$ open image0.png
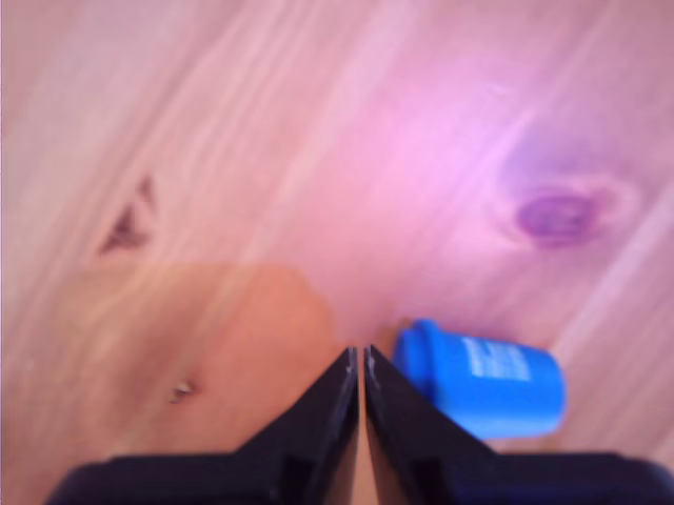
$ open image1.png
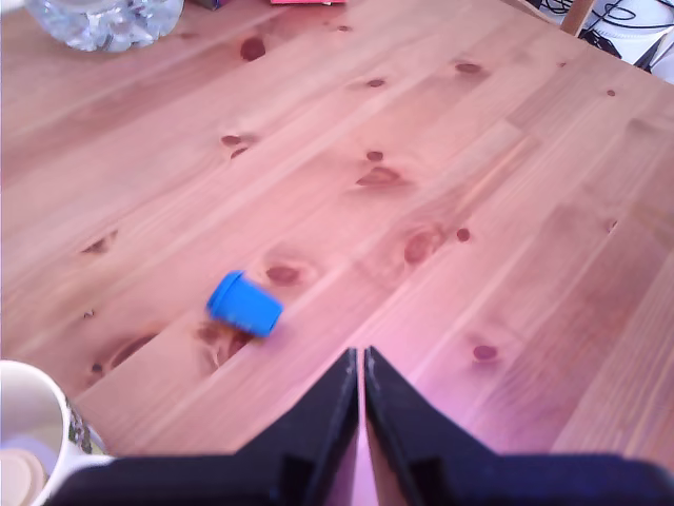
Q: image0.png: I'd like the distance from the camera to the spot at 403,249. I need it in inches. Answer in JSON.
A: {"estimate_in": 6.0}
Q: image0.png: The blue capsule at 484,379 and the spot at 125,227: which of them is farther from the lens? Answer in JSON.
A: {"estimate": "spot at 125,227"}
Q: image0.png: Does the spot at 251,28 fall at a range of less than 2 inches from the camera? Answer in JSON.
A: {"estimate": false}
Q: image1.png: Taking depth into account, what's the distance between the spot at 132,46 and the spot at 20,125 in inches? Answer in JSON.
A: {"estimate_in": 5.6}
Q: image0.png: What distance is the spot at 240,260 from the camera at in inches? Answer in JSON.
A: {"estimate_in": 6.1}
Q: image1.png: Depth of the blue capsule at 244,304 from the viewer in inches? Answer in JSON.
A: {"estimate_in": 12.0}
